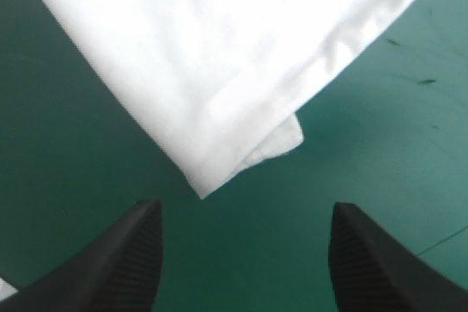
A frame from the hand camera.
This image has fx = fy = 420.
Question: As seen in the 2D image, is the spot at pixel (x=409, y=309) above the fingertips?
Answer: No.

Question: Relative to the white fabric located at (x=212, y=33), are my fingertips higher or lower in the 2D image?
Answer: The fingertips are lower in the 2D image.

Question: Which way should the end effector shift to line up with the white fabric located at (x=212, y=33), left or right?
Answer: Left, as far as I can tell.

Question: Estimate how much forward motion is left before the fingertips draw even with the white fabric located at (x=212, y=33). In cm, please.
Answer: Approximately 4.7 centimetres.

